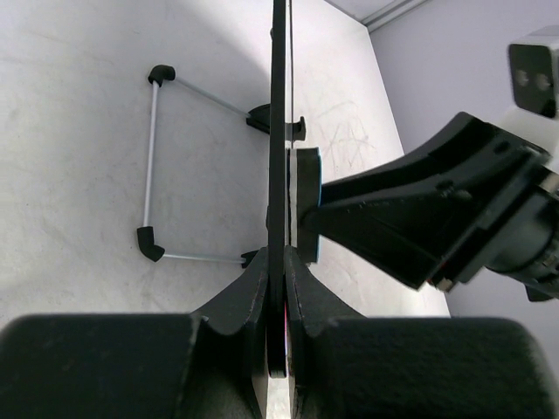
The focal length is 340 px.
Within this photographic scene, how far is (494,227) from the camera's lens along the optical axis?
181mm

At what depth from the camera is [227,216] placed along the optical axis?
0.995 ft

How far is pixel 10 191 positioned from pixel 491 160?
255mm

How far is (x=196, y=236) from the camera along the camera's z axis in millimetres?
271

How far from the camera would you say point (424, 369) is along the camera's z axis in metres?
0.03

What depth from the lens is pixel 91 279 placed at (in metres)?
0.20

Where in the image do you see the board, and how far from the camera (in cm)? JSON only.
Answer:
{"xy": [279, 174], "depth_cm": 12.2}

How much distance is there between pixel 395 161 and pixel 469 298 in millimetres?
695

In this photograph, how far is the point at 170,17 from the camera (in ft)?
0.98

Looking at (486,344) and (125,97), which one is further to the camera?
(125,97)

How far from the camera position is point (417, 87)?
759 mm

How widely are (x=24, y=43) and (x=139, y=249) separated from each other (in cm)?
14.1

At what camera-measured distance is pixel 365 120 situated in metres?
0.63

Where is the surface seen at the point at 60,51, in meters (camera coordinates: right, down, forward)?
(-0.142, -0.105, 0.217)

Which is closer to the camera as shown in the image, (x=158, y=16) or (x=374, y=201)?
(x=374, y=201)

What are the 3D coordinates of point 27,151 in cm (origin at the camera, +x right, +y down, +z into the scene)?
(-14.3, -3.6, 19.1)

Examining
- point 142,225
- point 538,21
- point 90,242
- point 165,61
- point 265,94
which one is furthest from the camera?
point 538,21

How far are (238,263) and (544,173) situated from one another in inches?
8.82
